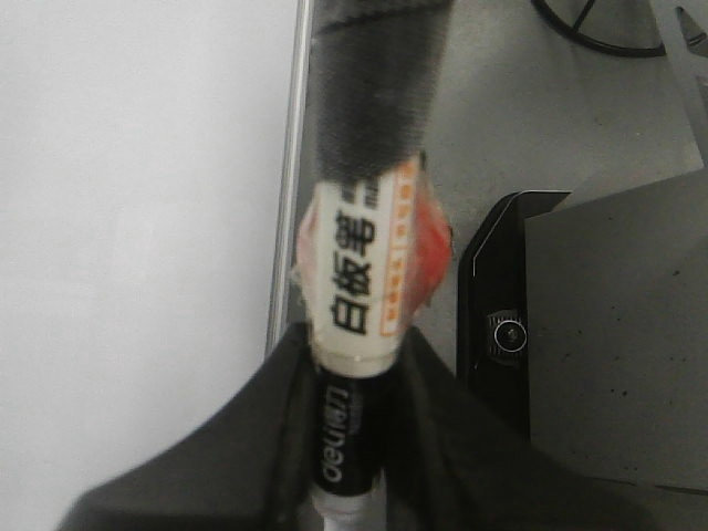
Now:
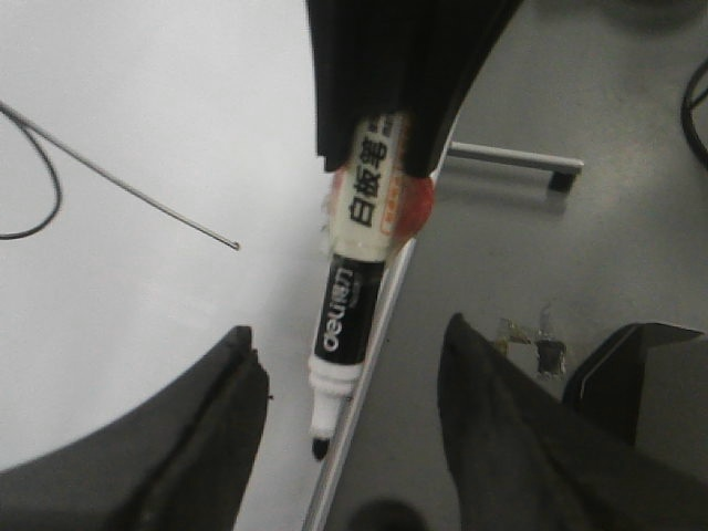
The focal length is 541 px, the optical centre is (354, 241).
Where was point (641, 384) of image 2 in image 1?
[523, 252]
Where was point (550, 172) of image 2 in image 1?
hidden
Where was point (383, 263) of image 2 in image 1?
moved
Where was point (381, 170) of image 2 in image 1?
moved
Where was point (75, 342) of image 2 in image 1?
out of view
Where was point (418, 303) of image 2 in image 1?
hidden
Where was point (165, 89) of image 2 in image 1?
out of view
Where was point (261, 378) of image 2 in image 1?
on the gripper
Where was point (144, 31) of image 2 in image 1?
out of view
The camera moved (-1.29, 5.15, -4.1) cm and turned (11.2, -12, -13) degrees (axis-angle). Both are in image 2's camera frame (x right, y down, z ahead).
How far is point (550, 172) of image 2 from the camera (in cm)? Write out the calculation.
In image 1: hidden, so can't triangulate
Depth ≈ 135.3 cm
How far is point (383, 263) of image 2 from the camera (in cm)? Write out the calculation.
In image 1: it moved, so can't triangulate
Depth ≈ 13.4 cm
